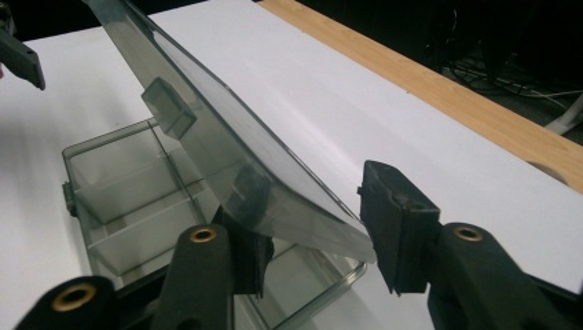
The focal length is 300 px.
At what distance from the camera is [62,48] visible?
1.344 ft

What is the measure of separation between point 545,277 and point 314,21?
1.560 feet

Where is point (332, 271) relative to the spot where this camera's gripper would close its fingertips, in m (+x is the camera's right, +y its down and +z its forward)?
(0.019, 0.067, 0.092)

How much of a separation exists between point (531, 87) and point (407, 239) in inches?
76.95

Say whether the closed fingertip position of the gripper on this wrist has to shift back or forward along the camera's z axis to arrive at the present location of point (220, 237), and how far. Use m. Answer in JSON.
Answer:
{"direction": "back", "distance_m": 0.046}

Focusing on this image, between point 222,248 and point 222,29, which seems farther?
point 222,29

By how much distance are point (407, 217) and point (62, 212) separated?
0.875ft

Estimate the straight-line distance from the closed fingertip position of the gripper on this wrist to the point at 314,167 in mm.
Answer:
158

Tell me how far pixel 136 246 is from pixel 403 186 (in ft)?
0.58

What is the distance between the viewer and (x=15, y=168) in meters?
0.27

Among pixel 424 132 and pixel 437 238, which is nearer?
pixel 437 238

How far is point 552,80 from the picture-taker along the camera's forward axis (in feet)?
4.93

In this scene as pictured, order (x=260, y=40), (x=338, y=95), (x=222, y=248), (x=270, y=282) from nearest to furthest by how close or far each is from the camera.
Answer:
(x=222, y=248) → (x=270, y=282) → (x=338, y=95) → (x=260, y=40)

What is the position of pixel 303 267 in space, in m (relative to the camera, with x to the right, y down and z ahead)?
(0.008, 0.071, 0.206)

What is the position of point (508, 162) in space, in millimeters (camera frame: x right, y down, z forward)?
(201, -2, 274)

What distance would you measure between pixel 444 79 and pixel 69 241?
45.0 cm

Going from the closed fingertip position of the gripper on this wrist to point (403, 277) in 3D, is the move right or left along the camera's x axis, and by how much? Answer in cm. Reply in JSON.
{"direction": "right", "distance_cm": 1.9}

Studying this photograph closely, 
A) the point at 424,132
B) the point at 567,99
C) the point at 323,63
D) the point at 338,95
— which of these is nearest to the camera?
the point at 424,132

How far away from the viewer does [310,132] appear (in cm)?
30.1

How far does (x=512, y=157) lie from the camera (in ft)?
0.92

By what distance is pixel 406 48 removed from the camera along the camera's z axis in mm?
1349

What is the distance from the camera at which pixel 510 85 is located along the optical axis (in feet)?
5.12

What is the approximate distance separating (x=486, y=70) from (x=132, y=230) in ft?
5.81

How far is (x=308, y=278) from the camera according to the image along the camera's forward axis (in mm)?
201

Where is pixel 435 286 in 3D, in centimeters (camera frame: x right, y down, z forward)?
(3.2, 2.7, 6.7)

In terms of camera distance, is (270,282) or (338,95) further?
(338,95)

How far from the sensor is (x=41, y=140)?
288 mm
